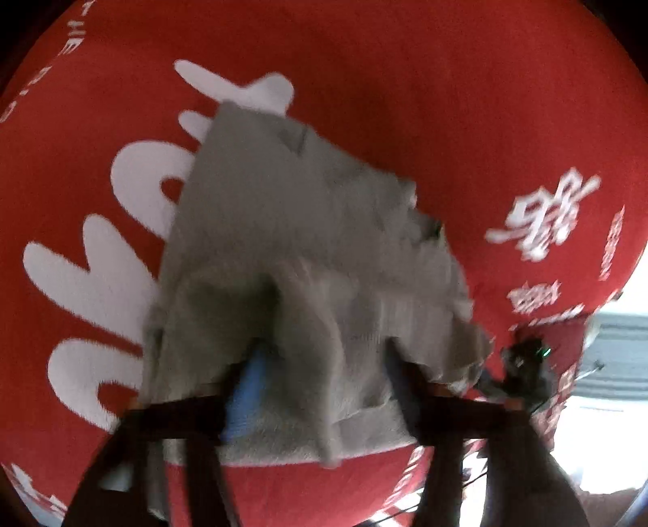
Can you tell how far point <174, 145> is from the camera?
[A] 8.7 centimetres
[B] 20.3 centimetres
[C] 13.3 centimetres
C
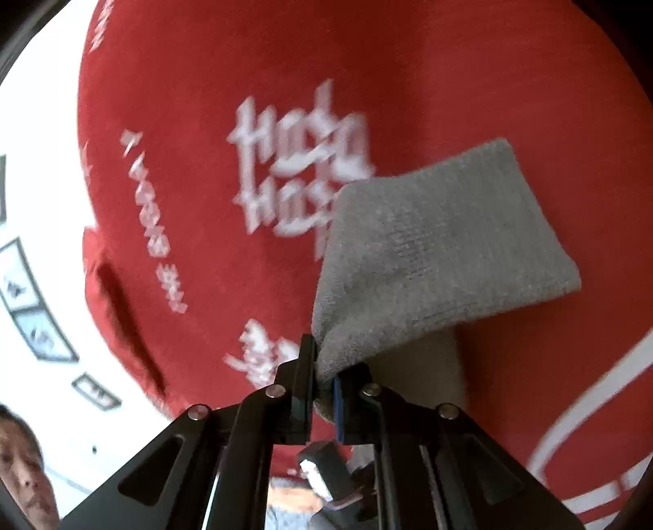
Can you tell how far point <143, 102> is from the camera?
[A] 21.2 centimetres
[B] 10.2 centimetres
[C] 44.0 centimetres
A
